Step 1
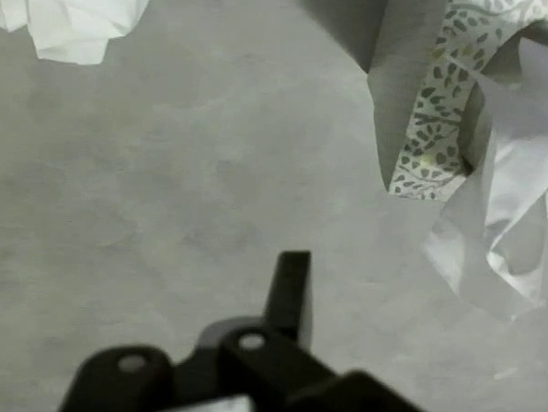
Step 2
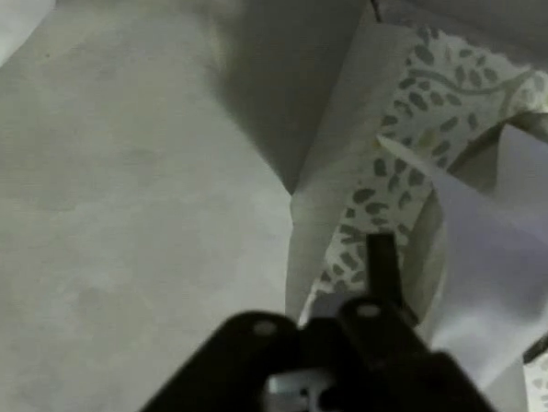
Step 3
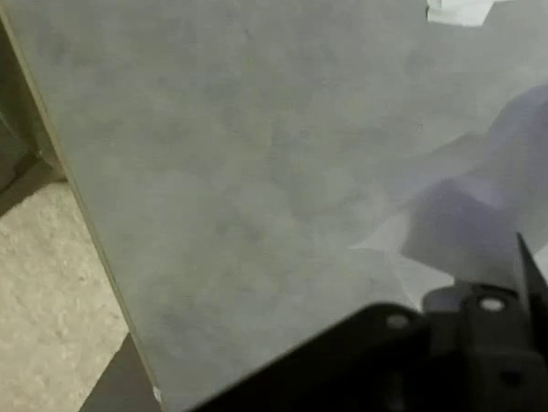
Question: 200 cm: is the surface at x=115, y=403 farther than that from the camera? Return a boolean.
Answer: False

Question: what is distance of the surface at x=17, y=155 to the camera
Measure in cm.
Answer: 107 cm.

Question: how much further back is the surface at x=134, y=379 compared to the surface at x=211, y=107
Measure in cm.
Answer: 56 cm.

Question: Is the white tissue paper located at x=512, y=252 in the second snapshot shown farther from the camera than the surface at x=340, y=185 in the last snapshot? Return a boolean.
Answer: False

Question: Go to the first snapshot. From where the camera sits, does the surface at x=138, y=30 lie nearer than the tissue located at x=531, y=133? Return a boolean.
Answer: False

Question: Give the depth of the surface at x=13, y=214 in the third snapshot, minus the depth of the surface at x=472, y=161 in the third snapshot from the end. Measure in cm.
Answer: 160 cm.

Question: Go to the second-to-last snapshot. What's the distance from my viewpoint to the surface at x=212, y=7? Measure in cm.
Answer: 31 cm.

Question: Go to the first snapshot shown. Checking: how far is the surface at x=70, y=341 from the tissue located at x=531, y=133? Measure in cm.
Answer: 47 cm.

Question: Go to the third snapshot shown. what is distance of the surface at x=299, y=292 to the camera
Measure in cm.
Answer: 67 cm.

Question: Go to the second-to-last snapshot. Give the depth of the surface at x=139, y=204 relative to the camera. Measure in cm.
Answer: 35 cm.

